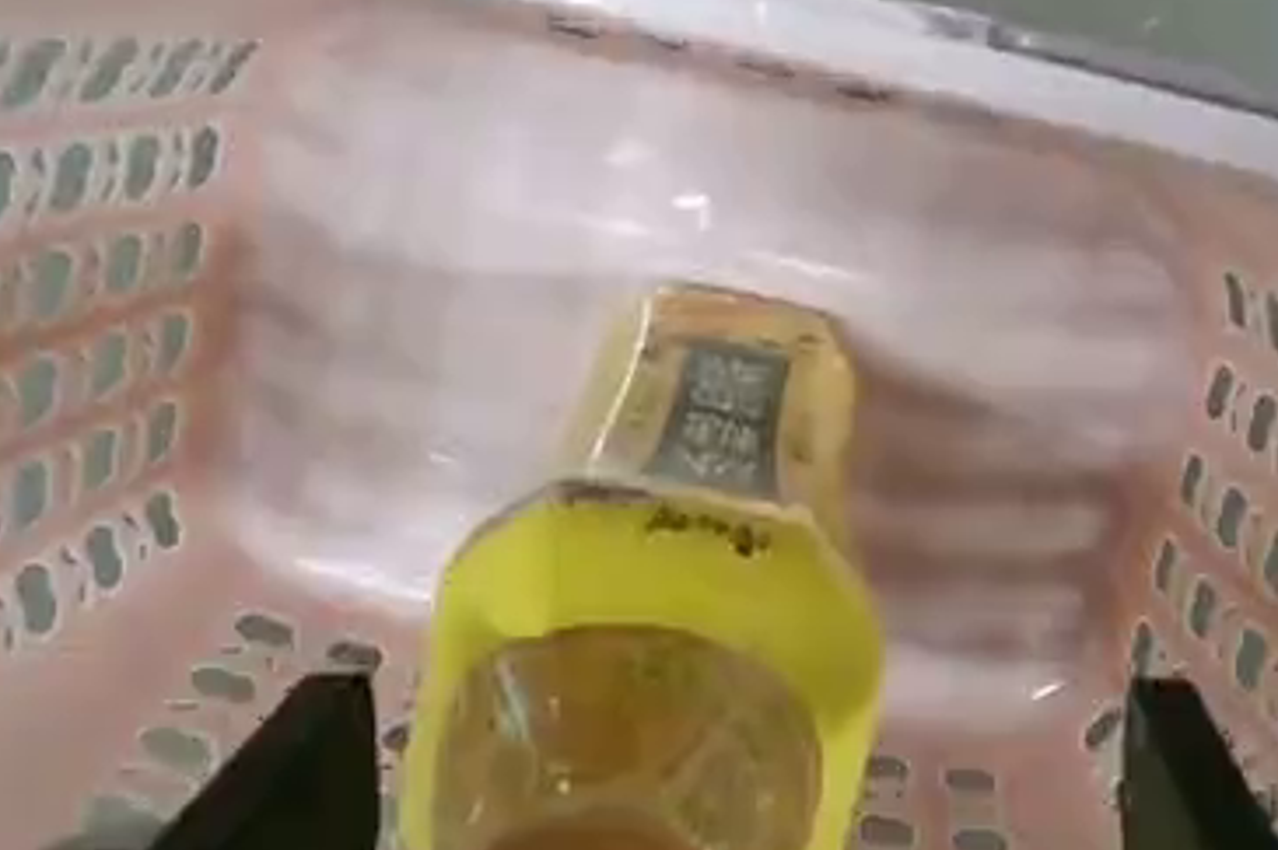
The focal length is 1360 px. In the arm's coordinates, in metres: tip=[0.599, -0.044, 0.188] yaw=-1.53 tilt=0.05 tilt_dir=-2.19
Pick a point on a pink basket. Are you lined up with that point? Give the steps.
Pink basket: pixel (187, 201)
Going straight down, the gripper lands at: (758, 678)
Error right in the picture ≈ -0.132 m
Error up in the picture ≈ 0.041 m
Picture right, in the arm's axes = (cos(yaw), sin(yaw)) = (cos(-1.53), sin(-1.53)) = (0.041, -0.999)
Picture up, in the arm's axes = (-sin(yaw), cos(yaw)) = (0.999, 0.041)
Move = error right × picture right + error up × picture up = -0.132 × (0.041, -0.999) + 0.041 × (0.999, 0.041) = (0.036, 0.134) m
Target = tip + move = (0.599, -0.044) + (0.036, 0.134) = (0.635, 0.090) m
Length of the move = √(0.036² + 0.134²) = 0.139 m
Lined up (within 0.02 m)? 0.139 ≥ 0.02, so no
